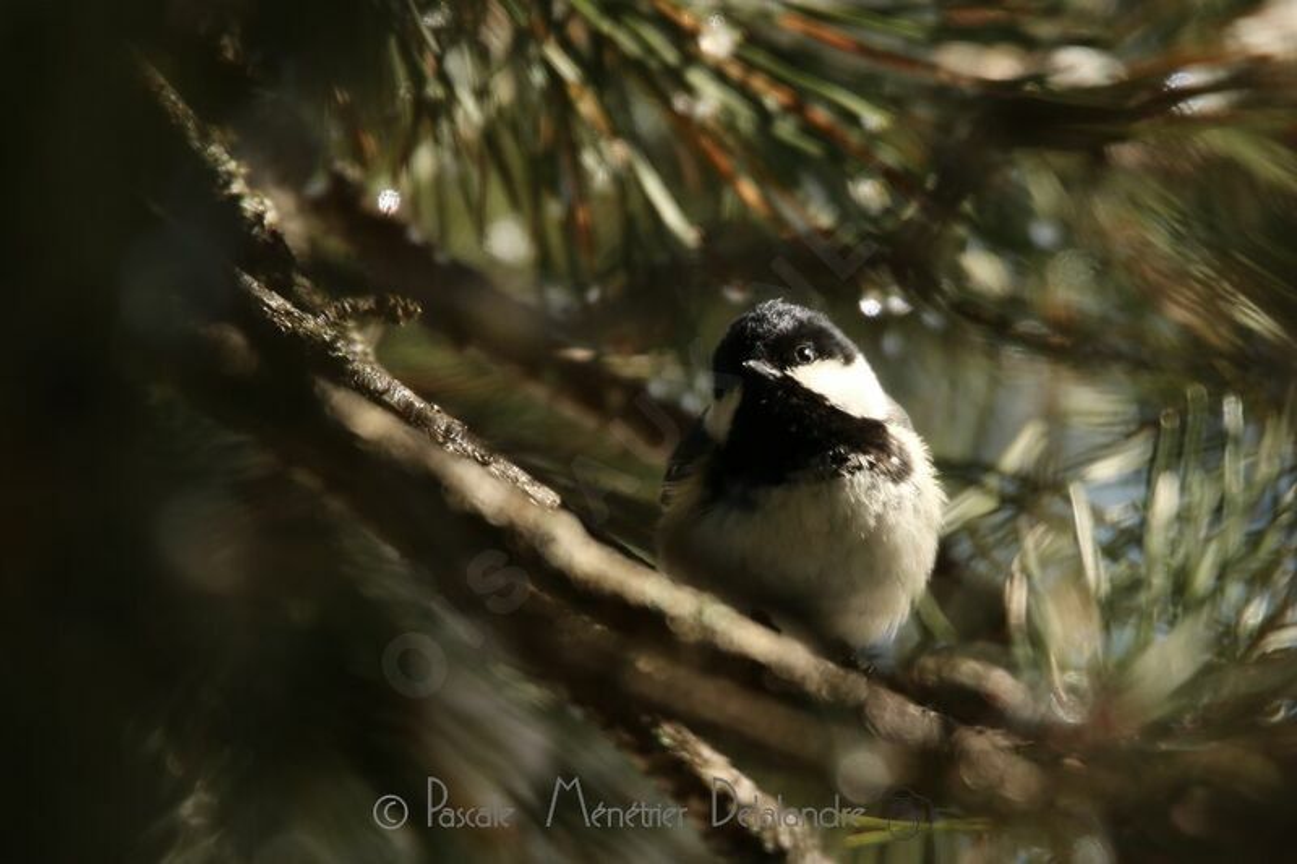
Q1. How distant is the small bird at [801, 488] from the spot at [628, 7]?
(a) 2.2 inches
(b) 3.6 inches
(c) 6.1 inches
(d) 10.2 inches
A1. b

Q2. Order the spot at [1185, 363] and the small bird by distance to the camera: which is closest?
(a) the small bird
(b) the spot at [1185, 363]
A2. b

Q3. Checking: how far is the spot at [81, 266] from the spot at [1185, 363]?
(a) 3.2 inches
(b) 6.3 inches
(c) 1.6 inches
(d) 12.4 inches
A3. b

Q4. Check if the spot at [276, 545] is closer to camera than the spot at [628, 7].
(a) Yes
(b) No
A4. a

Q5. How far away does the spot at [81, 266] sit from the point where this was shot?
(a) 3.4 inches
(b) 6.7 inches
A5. b

